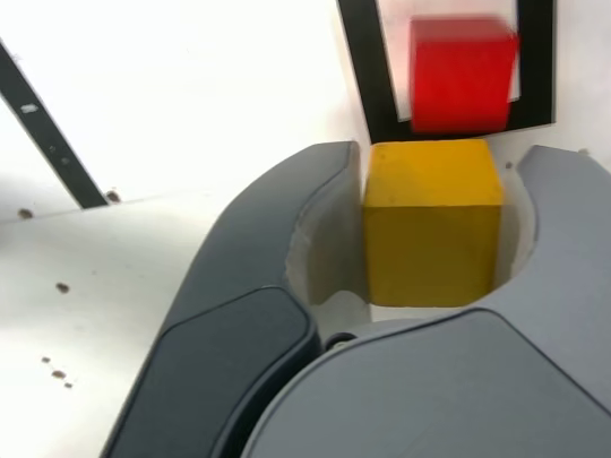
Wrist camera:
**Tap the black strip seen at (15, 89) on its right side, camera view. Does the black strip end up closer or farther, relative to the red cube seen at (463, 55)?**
farther

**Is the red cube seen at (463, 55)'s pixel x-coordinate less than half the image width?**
no

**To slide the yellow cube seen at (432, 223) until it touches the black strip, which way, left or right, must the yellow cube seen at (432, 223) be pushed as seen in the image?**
left

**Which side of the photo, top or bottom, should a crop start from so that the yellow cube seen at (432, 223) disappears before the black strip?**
bottom

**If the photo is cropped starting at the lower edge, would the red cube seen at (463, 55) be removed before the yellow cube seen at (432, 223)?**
no

